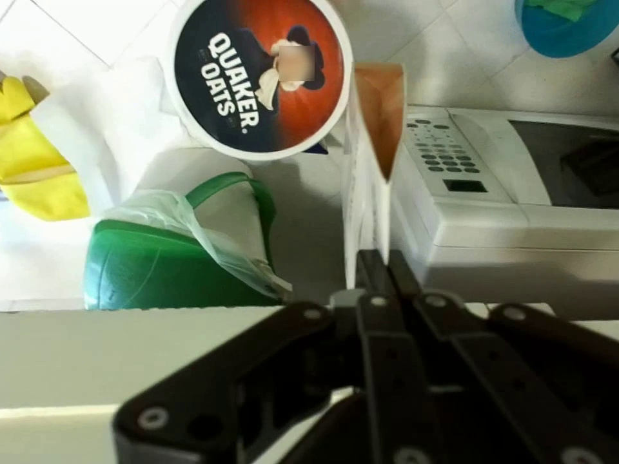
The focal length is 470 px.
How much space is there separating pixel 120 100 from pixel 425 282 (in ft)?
1.342

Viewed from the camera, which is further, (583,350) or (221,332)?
(221,332)

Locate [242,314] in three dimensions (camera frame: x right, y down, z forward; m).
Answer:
(-0.045, 0.055, 0.315)

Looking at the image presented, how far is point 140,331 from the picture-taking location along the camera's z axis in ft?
0.977

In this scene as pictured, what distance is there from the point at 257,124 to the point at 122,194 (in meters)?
0.355

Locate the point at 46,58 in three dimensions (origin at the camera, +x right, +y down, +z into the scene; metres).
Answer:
(-0.299, -0.198, 0.528)

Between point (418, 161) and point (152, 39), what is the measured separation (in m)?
0.325

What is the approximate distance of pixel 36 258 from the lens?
703mm

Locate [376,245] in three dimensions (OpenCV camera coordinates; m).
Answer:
(0.024, 0.005, 0.169)

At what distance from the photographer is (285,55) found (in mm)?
322

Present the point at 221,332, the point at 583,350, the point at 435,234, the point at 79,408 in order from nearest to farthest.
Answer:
the point at 583,350 < the point at 79,408 < the point at 221,332 < the point at 435,234

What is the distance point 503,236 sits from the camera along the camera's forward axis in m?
0.413

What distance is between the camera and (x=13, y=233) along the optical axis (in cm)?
67.1

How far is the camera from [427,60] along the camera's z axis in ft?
1.893

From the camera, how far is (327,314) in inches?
4.80

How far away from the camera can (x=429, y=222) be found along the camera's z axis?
42.3cm

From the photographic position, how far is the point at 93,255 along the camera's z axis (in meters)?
0.451

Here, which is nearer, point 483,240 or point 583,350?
point 583,350

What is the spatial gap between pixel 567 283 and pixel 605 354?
0.396 metres

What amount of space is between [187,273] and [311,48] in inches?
9.22

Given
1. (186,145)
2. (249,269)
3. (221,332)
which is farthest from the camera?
(186,145)

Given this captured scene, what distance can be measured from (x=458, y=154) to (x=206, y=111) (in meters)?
0.278

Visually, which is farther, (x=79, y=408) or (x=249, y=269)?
(x=249, y=269)
